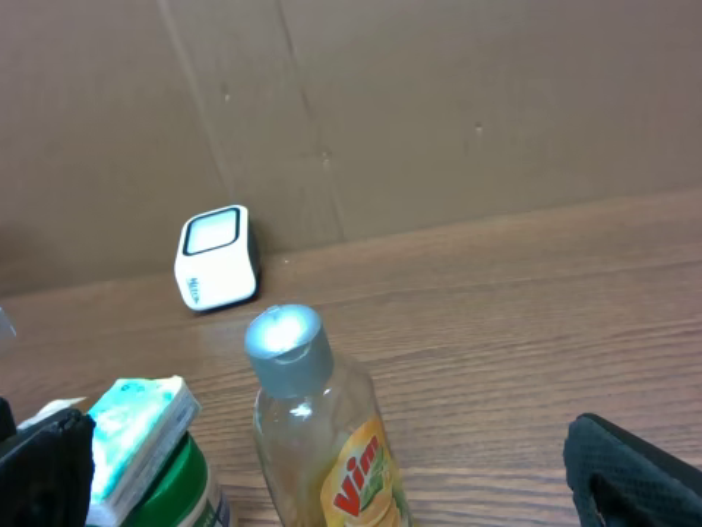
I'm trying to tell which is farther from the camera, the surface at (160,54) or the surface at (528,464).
The surface at (160,54)
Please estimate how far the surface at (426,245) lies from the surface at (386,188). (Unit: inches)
3.6 inches
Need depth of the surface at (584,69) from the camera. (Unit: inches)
20.1 inches
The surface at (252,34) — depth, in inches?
21.6 inches
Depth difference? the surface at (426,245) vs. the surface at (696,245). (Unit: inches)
5.5 inches
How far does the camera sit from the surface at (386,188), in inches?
24.1 inches
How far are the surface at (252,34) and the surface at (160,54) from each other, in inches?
4.9 inches
